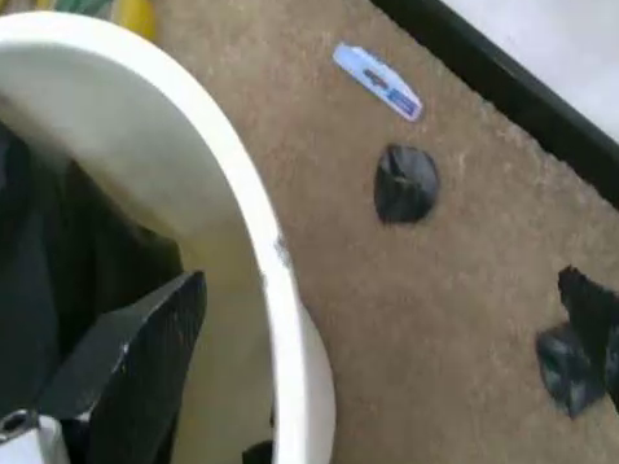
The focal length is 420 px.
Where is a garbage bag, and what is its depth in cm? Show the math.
Location: (407, 184)
Opposite edges: (374, 183), (438, 183)
Apparent size = 438 - 374 = 64 px
Physical size ~ 6.4 cm
Depth = focal length * physical size / apparent size = 420 * 6.4 / 64 = 42.0 cm
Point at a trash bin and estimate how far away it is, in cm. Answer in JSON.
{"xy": [75, 83], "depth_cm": 18.6}
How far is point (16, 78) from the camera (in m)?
0.18
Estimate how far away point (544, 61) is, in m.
0.35
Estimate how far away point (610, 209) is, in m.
0.40
